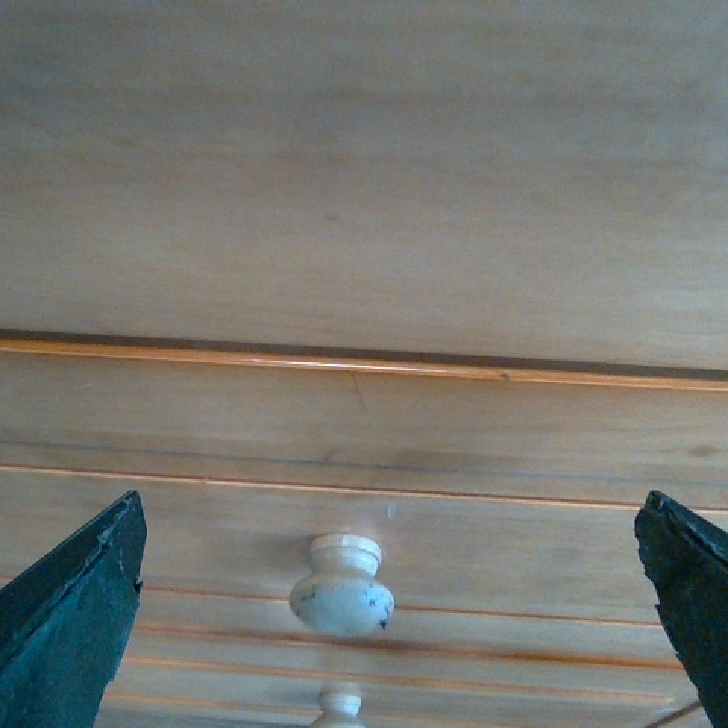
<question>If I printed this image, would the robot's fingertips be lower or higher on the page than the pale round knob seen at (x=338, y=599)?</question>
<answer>higher</answer>
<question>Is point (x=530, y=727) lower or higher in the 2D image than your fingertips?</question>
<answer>lower</answer>
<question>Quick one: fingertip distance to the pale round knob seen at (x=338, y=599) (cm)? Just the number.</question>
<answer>5.3</answer>
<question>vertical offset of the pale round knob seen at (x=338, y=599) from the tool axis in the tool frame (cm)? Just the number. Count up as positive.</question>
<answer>-4.8</answer>
